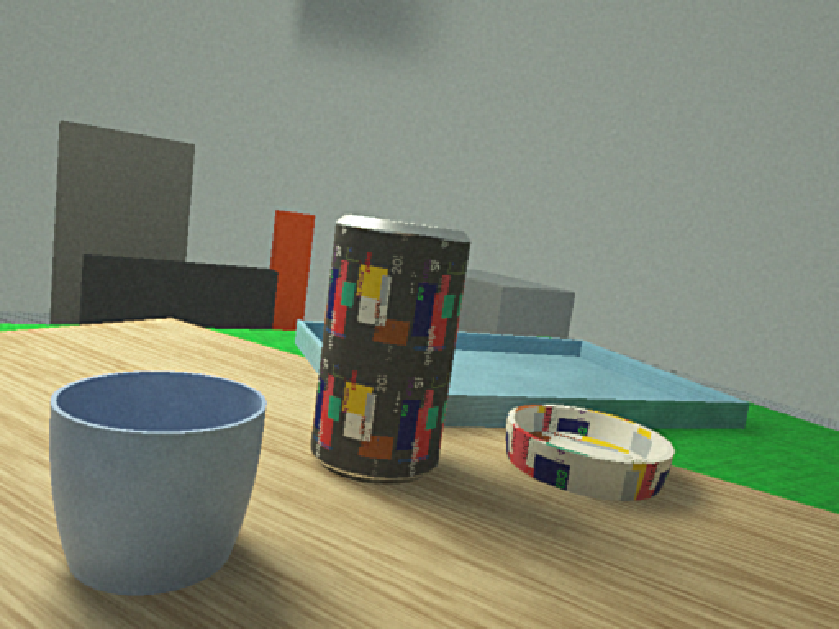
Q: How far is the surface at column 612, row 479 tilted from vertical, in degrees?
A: 6°
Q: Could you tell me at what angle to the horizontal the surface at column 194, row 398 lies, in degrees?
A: 88°
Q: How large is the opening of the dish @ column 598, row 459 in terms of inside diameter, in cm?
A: 8 cm
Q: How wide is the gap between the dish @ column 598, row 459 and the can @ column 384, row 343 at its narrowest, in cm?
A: 4 cm
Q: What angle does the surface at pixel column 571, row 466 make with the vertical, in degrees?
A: 5°
